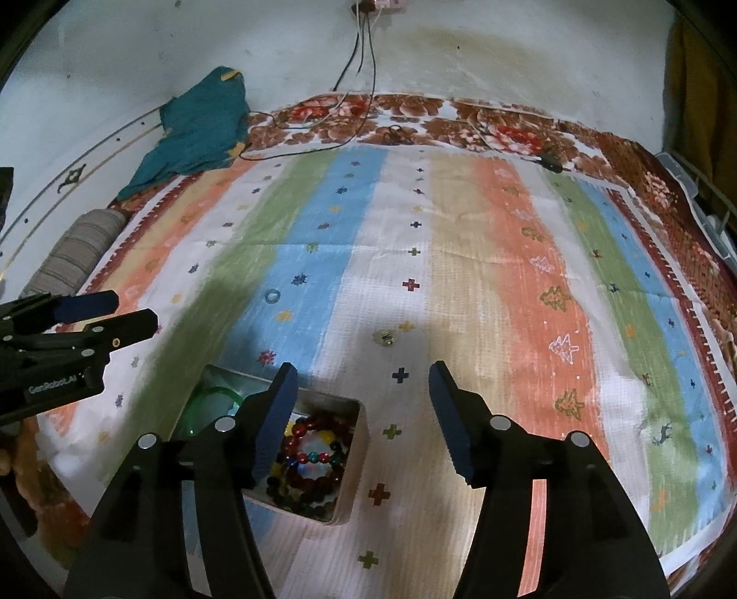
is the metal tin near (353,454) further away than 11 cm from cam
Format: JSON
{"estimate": true}

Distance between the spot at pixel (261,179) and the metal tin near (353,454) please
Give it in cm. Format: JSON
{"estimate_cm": 58.7}

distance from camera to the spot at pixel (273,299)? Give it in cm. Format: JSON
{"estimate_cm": 33.7}

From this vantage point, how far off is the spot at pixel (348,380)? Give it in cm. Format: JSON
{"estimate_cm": 26.4}

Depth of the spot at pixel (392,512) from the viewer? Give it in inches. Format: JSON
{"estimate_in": 6.9}

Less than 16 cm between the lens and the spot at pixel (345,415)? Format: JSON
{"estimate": false}

